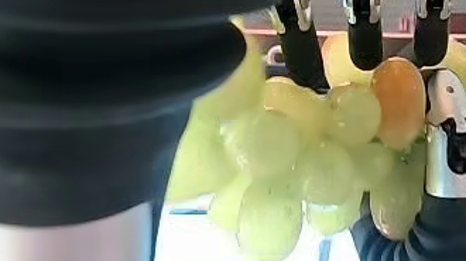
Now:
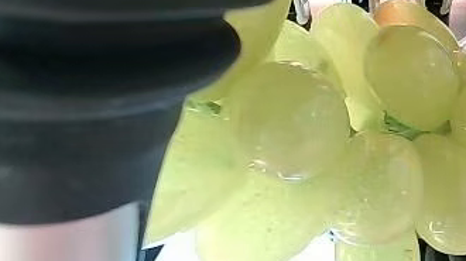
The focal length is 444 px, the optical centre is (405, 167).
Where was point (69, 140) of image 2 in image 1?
on the gripper
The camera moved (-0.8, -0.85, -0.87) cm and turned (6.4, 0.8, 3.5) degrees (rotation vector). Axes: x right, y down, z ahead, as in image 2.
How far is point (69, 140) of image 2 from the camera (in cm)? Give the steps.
Same point in image 1: it moves with the camera, so can't triangulate
Estimated depth ≈ 4.8 cm
